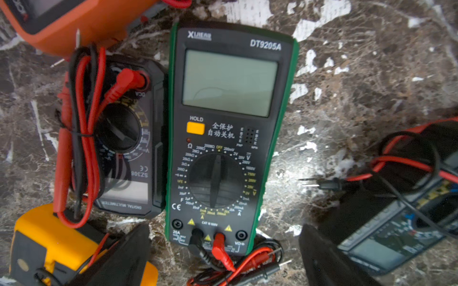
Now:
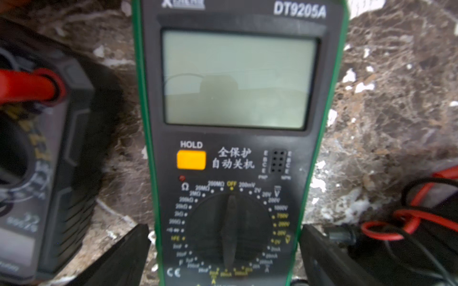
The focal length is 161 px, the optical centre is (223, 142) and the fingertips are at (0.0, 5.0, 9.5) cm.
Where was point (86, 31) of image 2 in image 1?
[150, 43]
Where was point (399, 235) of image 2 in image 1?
[369, 174]
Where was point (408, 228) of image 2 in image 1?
[375, 169]
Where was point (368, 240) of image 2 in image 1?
[353, 188]
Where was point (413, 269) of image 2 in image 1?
[377, 195]
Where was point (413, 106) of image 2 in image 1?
[381, 82]
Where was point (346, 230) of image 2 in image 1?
[335, 182]
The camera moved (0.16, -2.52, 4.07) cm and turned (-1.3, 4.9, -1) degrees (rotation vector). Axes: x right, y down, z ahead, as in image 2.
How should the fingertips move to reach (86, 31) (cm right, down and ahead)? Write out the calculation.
In image 1: (150, 43)
Lens distortion: small
Corrected for the turn = (150, 43) rotated by (1.3, -4.9, 1) degrees = (133, 32)
Shift in x = 133 - 86 = 47 px
Pixels from centre = 133 - 223 = -90 px
Depth = (focal length * move right - pixels from centre * move ahead) / shift = (161 * 0.16 - (-90) * 4.07) / 47 = (25.76 - (-366.3)) / 47 = 392.06 / 47 = 8.3 cm
Right of the camera: about -7.2 cm
Down from the camera: about -5.5 cm
From the fingertips = (right, down, depth) - fingertips = (-7.2, -5.5, 8.3) - (0.0, 5.0, 9.5) = (-7.2, -10.5, -1.2) cm
Between the fingers? no
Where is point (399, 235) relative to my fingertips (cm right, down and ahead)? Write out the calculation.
In image 1: (369, 174)
Lens distortion: small
Corrected for the turn = (369, 174) rotated by (1.3, -4.9, 1) degrees = (345, 170)
Shift in y = 170 - 235 = -65 px
Pixels from centre = 170 - 142 = 28 px
Depth = (focal length * move down - pixels from centre * move ahead) / shift = (161 * (-2.52) - 28 * 4.07) / (-65) = (-405.72 - 113.96) / (-65) = -519.68 / (-65) = 8.0 cm
Right of the camera: about 8.8 cm
Down from the camera: about 4.3 cm
From the fingertips = (right, down, depth) - fingertips = (8.8, 4.3, 8.0) - (0.0, 5.0, 9.5) = (8.8, -0.7, -1.5) cm
Between the fingers? no
